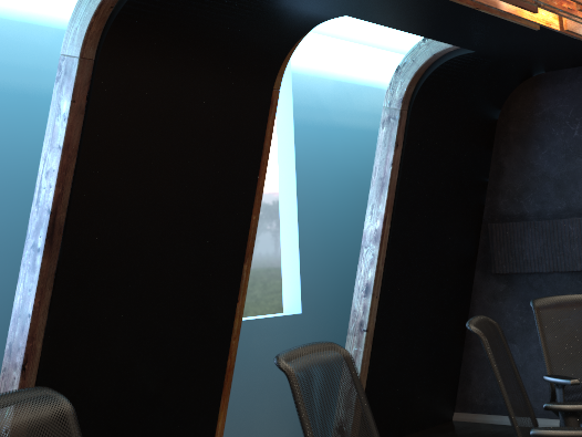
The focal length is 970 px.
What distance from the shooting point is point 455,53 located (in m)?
7.70

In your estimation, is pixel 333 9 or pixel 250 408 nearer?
pixel 333 9

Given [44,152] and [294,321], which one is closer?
[44,152]

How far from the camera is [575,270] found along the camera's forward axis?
28.6ft

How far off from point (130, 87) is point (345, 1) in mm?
1409

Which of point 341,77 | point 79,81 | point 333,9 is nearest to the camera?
point 79,81

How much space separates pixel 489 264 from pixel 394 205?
1.63 m

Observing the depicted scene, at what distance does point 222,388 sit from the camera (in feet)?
22.5

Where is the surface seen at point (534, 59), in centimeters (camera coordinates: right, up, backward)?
(206, 132, -810)

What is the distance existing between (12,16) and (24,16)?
0.10 metres

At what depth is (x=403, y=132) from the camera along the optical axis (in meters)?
7.99

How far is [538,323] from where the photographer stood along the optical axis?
6.03 metres

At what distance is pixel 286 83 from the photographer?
876 cm

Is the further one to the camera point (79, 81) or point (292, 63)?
point (292, 63)

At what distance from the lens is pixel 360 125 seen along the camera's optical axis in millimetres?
9528

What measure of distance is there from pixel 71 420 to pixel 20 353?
292 cm

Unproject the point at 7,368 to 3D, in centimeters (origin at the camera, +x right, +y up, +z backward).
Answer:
(-155, -80, -563)

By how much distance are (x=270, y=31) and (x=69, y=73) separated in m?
1.43

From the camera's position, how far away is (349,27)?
29.0 feet

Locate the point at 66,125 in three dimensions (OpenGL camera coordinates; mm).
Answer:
(-1237, 508, -5379)

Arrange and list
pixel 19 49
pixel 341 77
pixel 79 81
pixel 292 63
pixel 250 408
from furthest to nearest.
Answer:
pixel 341 77 → pixel 292 63 → pixel 250 408 → pixel 19 49 → pixel 79 81

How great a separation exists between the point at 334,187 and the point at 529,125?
188 centimetres

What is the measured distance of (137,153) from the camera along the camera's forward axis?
579 centimetres
